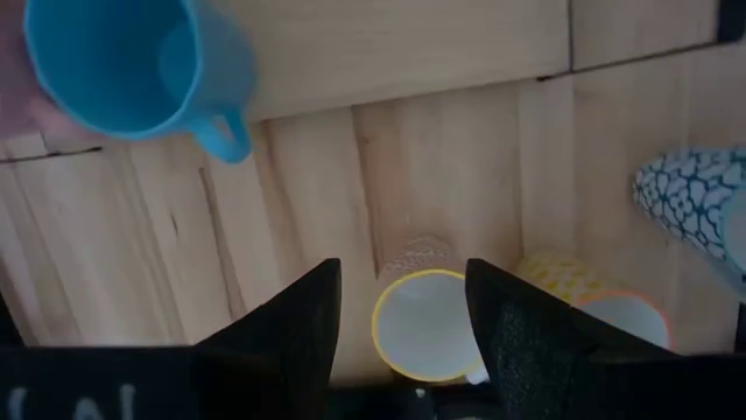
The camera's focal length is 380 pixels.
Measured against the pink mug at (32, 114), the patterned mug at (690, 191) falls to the right in the image.
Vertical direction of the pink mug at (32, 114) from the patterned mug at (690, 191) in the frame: up
